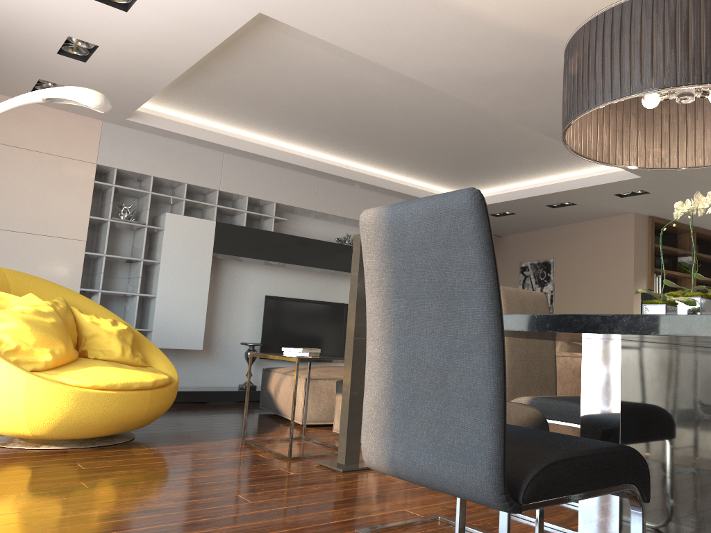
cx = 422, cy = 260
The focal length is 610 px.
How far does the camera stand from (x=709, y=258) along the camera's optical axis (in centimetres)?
863

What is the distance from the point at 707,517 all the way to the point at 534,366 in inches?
41.2

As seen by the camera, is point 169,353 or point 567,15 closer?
point 567,15

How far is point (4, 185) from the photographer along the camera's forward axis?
4.97m

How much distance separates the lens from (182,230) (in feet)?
19.4

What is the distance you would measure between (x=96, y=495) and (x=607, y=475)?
2147mm

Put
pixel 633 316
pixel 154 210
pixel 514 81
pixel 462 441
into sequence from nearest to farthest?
pixel 462 441 → pixel 633 316 → pixel 514 81 → pixel 154 210

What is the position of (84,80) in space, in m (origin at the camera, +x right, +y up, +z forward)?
(-2.55, 1.36, 4.61)

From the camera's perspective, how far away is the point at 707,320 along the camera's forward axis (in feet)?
3.57

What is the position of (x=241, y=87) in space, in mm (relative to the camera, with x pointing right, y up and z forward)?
(-1488, 1429, 5035)

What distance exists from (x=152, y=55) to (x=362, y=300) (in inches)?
90.9

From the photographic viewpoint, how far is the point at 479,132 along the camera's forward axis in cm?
579

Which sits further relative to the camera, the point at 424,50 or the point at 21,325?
the point at 424,50

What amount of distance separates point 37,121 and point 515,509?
18.3ft

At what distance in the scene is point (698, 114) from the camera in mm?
1866

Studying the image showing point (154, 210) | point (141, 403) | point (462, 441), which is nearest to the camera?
point (462, 441)

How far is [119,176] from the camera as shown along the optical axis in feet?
19.2

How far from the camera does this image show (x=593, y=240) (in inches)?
329

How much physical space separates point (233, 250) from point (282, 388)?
1.91 metres

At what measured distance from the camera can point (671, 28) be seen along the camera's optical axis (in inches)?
66.7

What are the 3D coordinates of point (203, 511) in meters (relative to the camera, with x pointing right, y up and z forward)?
(-0.84, -0.96, 2.33)

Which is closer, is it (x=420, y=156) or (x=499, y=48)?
(x=499, y=48)

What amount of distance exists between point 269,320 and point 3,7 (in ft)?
12.7
